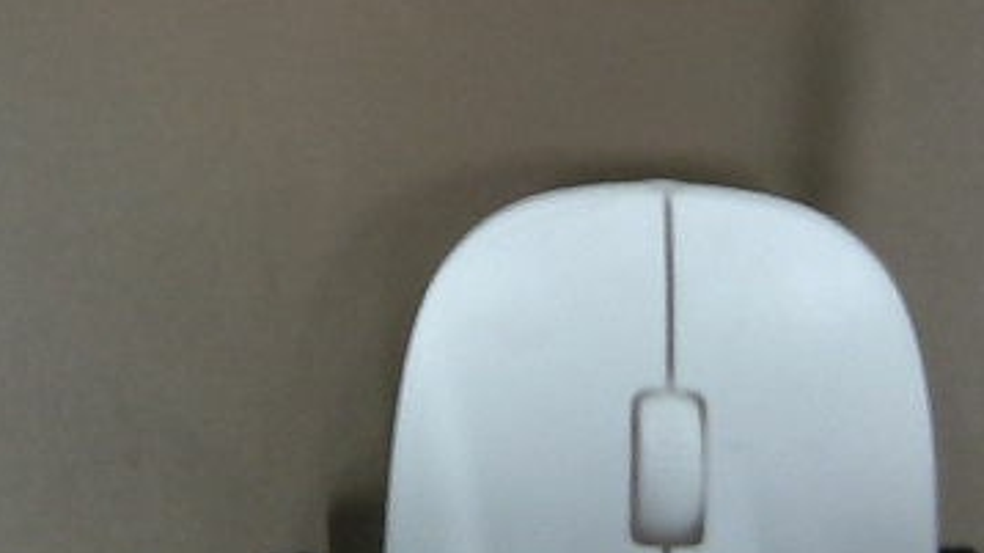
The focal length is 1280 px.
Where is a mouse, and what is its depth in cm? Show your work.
Position in the image: (661, 532)
Opposite edges: (388, 493), (933, 493)
Apparent span = 933 - 388 = 545 px
Physical span ~ 5.7 cm
Distance from the camera = focal length * physical span / apparent span = 1280 * 5.7 / 545 = 13.4 cm
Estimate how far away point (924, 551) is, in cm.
13.5
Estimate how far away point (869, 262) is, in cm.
13.9
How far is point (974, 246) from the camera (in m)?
0.150
